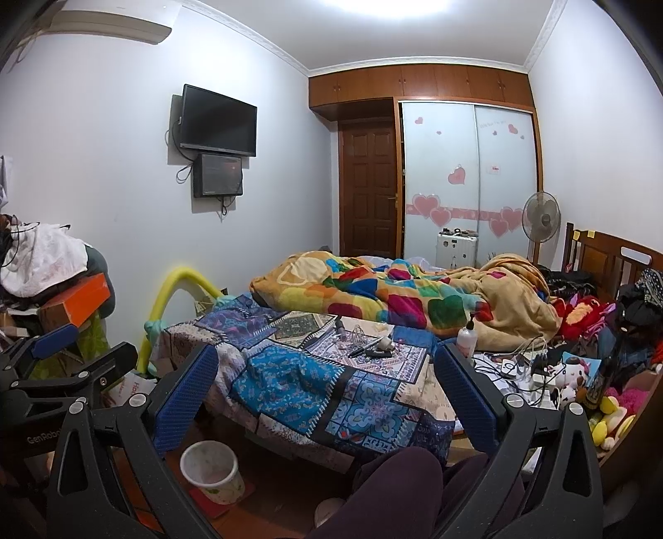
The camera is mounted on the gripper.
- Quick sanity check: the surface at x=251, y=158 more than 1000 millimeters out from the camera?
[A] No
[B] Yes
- [B] Yes
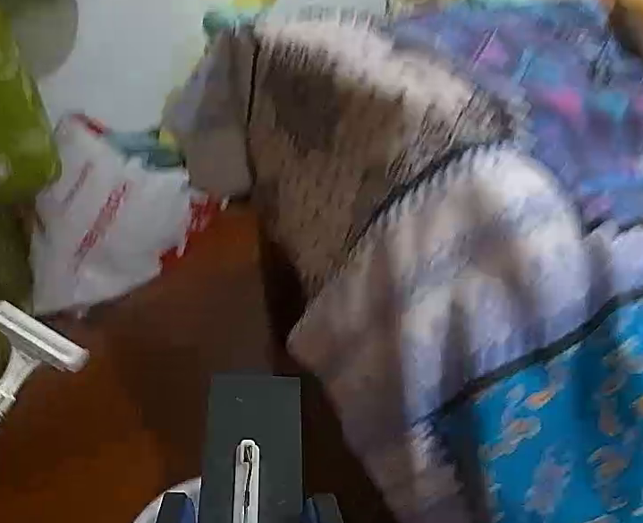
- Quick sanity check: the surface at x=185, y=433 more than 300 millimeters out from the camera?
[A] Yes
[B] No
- [A] Yes
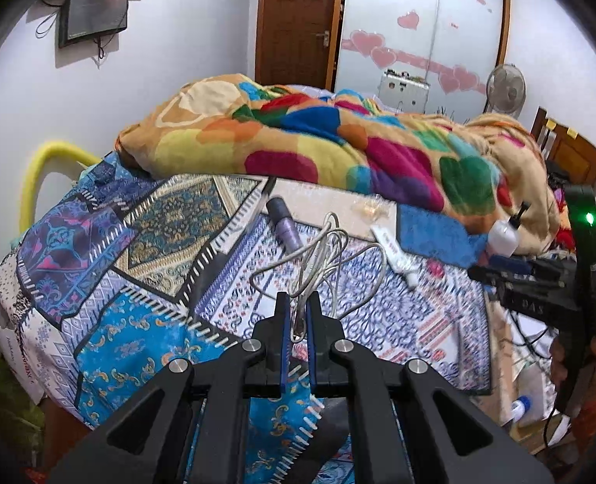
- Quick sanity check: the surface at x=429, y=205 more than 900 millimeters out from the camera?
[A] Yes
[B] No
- [B] No
